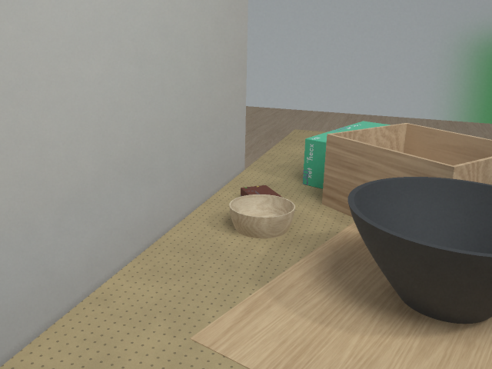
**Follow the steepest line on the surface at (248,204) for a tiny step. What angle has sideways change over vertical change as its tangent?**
13 deg

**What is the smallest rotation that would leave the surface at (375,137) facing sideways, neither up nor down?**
0 deg

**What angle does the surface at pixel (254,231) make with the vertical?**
18 deg

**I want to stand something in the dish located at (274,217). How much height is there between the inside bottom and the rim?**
20 millimetres

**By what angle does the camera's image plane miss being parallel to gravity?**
18 deg

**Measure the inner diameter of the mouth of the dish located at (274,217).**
69 millimetres

